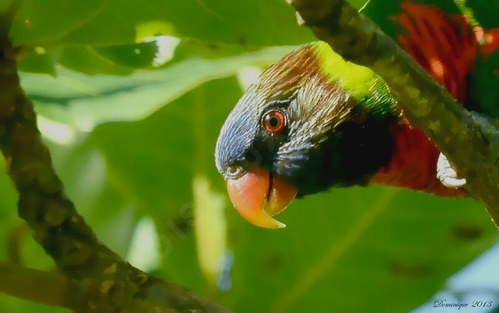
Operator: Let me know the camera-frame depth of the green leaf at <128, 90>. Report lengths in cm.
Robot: 32.3 centimeters
